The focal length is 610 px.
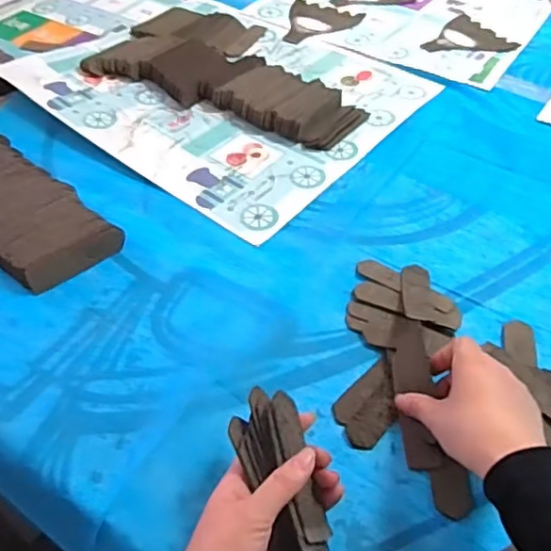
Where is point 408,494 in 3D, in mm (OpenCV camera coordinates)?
(95, 157, 447)

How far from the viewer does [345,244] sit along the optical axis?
0.60m

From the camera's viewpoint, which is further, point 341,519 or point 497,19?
point 497,19

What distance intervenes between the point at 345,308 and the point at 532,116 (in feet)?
1.26

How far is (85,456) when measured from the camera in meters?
0.47

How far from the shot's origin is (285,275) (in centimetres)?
58.1

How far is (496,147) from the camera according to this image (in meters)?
0.69

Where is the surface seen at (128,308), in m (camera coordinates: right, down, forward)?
(-0.134, 0.030, 0.566)

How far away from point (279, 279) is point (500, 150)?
0.31 m

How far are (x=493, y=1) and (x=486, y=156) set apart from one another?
426 mm

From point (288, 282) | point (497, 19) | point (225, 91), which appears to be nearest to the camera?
point (288, 282)

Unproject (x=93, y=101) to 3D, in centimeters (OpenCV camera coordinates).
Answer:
(-23.0, -22.1, 76.9)

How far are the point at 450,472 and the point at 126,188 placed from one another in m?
0.43

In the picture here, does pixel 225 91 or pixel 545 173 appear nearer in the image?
pixel 545 173

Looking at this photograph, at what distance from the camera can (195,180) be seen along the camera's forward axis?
2.219 ft

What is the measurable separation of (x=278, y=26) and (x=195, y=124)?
269 mm

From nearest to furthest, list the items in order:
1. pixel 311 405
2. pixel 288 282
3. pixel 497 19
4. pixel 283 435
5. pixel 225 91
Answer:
pixel 283 435
pixel 311 405
pixel 288 282
pixel 225 91
pixel 497 19

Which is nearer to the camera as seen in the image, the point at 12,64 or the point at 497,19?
the point at 12,64

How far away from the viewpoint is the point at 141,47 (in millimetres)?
837

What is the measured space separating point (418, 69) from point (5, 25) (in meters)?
0.63

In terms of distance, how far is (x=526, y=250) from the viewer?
1.955ft

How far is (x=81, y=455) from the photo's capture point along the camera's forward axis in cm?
47.2

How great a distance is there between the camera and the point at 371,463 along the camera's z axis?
462 millimetres
